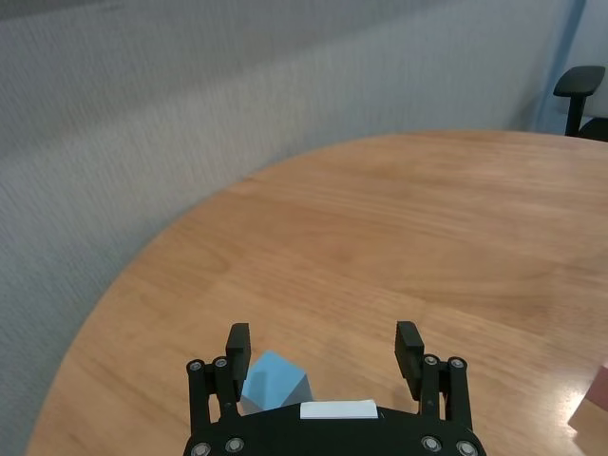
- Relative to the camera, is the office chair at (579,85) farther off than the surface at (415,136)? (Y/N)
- Y
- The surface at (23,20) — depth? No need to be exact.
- approximately 28 centimetres
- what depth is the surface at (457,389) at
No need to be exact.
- approximately 13 centimetres
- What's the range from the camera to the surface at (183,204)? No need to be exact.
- approximately 43 centimetres
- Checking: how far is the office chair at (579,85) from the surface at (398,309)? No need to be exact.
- approximately 103 centimetres
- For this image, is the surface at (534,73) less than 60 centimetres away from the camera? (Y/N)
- N
